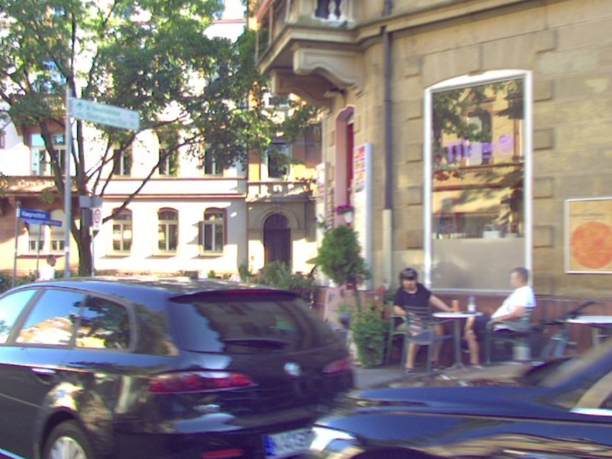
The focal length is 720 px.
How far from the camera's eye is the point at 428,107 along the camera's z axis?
1000cm

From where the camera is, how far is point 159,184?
36462 millimetres

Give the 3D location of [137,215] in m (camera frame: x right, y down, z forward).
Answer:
(-8.62, -0.69, 36.44)

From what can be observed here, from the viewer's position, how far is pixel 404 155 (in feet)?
33.5

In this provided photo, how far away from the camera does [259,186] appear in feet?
118

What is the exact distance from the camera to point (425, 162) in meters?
10.00

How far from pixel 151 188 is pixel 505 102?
27.1 metres

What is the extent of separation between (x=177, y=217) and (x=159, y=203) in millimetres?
1152

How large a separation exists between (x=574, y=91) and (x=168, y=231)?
29.9 metres

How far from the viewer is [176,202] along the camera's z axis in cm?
3631

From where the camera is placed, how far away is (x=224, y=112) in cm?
2266

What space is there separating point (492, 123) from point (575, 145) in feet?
15.9

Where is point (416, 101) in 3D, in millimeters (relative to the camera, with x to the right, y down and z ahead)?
(1524, -1715, 10089)

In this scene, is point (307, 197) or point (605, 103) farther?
point (307, 197)

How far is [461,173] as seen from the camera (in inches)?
430

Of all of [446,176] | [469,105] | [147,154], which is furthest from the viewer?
[147,154]

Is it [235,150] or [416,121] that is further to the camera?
[235,150]

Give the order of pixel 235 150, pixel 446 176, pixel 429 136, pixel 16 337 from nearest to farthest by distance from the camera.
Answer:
1. pixel 16 337
2. pixel 429 136
3. pixel 446 176
4. pixel 235 150

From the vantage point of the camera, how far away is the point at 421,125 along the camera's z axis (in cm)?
1010

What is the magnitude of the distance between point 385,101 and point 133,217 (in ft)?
91.6

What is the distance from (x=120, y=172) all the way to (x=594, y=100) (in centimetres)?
3109

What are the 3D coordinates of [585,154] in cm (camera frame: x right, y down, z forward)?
(331, -86, 868)
